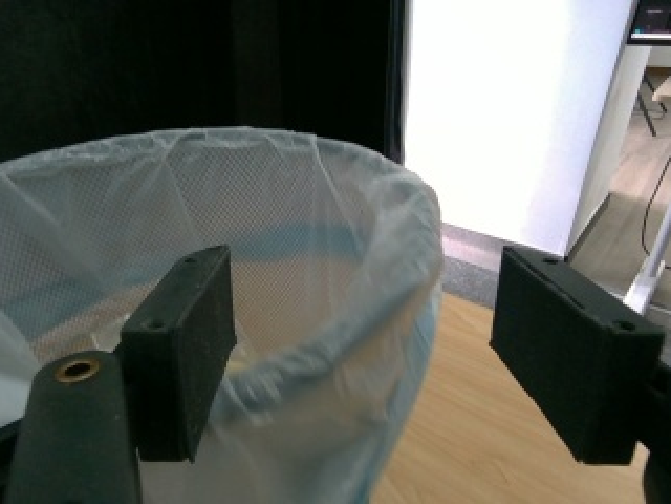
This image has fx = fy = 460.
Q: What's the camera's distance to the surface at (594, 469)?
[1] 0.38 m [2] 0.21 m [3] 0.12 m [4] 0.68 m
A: 1
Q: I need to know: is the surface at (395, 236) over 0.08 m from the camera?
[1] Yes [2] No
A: 1
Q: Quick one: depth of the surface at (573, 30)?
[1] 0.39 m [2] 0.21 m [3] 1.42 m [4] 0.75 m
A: 3
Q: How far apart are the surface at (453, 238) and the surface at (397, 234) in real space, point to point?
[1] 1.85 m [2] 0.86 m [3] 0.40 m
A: 1
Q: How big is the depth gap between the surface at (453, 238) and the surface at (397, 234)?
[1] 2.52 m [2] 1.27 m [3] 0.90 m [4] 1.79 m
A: 4
